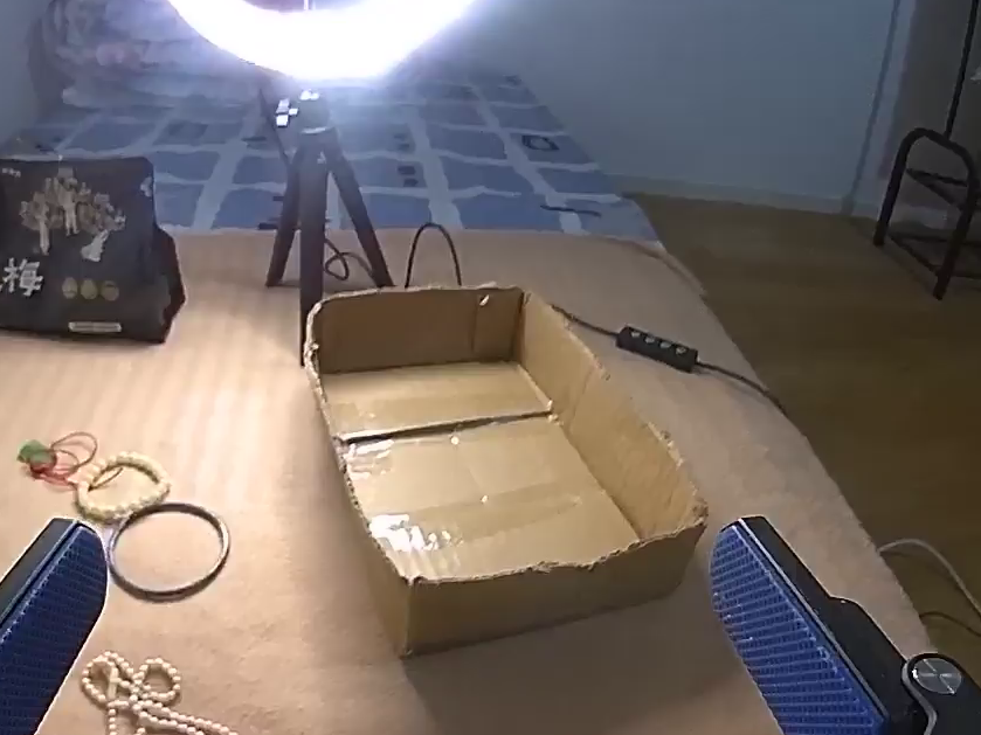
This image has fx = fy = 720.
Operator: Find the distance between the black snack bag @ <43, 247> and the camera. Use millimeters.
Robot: About 526 millimetres.
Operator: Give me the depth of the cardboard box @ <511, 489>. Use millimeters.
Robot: About 426 millimetres.
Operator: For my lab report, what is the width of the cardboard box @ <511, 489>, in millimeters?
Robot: About 179 millimetres.
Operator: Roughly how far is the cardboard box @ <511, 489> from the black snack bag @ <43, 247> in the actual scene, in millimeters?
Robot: About 404 millimetres.
